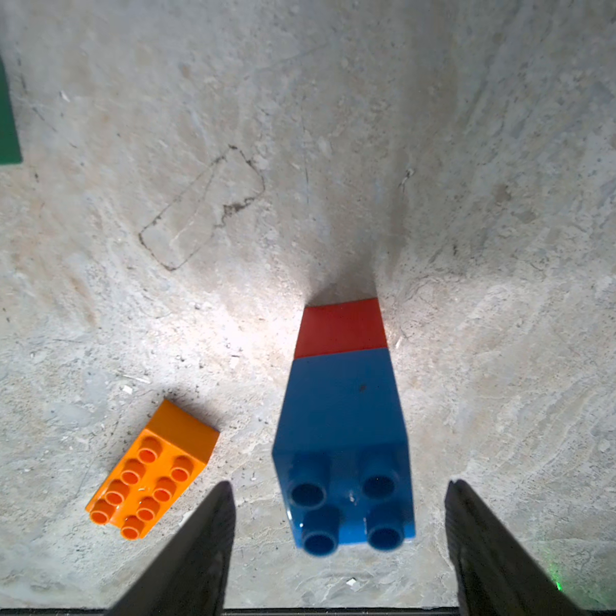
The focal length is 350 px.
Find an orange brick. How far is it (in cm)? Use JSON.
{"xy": [167, 458], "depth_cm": 15.7}
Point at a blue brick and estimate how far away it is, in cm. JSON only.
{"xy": [341, 439], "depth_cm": 8.0}
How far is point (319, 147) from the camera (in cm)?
12.6
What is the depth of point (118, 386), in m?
0.166
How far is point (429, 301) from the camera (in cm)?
14.8
